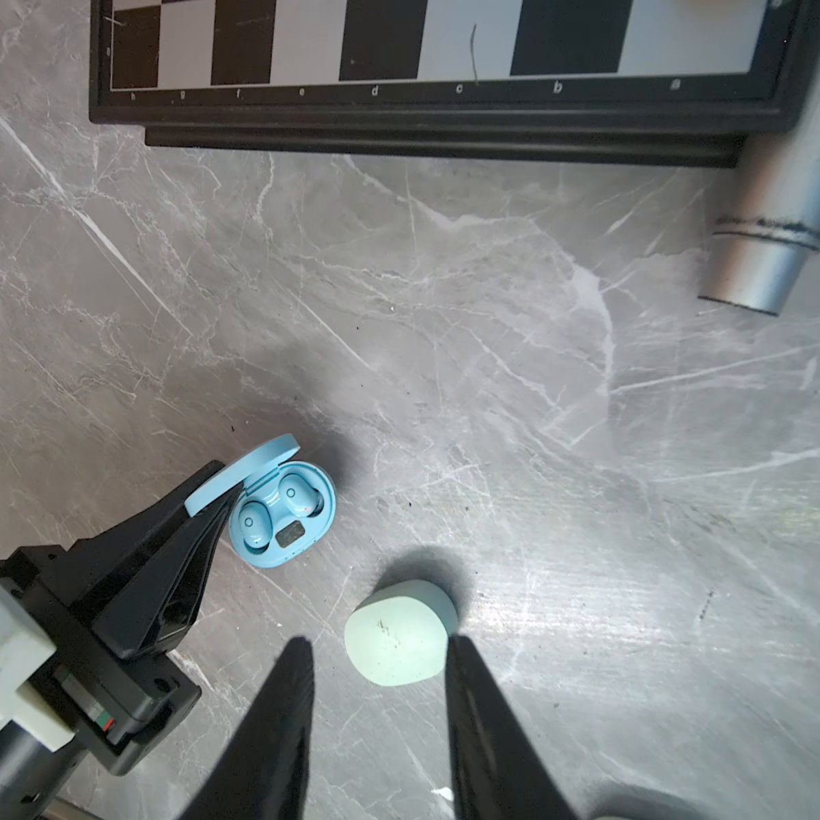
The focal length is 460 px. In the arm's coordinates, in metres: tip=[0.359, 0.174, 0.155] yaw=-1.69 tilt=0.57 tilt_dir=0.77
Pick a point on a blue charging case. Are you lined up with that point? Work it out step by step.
Blue charging case: pixel (281, 519)
Spot straight below the gripper: (504, 474)
Gap right in the image ≈ -0.103 m
Gap up in the image ≈ -0.024 m
Image right, in the arm's axes = (cos(yaw), sin(yaw)) = (cos(-1.69), sin(-1.69)) = (-0.119, -0.993)
Image up, in the arm's axes = (-sin(yaw), cos(yaw)) = (0.993, -0.119)
Move = gap right · image right + gap up · image up = -0.103 · (-0.119, -0.993) + (-0.024) · (0.993, -0.119) = (-0.012, 0.105) m
Goal = tip + move = (0.359, 0.174) + (-0.012, 0.105) = (0.347, 0.279) m
Distance to move = √((-0.012)² + 0.105²) = 0.106 m
Lined up (within 0.02 m)? 0.106 ≥ 0.02, so no
